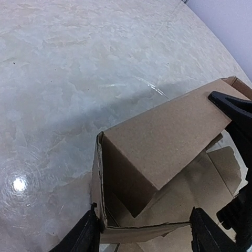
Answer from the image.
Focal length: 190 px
Ranking point (x=154, y=188) and point (x=172, y=127) by distance from the camera, which comes out farther?
Answer:
Point (x=172, y=127) is further away.
What distance separates the paper box at (x=157, y=141) from the camera?
Answer:
Roughly 4.4in from the viewpoint.
Along the viewing direction, how far away is point (x=130, y=70)?
Answer:
Close to 11.1in.
Order point (x=28, y=173) and point (x=244, y=45) by distance to the camera: which is closest?
Answer:
Closer: point (x=28, y=173)
Work out which of point (x=79, y=102) and point (x=130, y=102) is closer to the camera.
Answer:
Point (x=79, y=102) is closer.
Checking: how far is point (x=172, y=127) from the paper box at (x=157, y=141)?
Answer:
Roughly 0.7in in a straight line.
Calculate the distance from point (x=130, y=70) to point (x=130, y=102).
Answer:
Roughly 2.5in in a straight line.
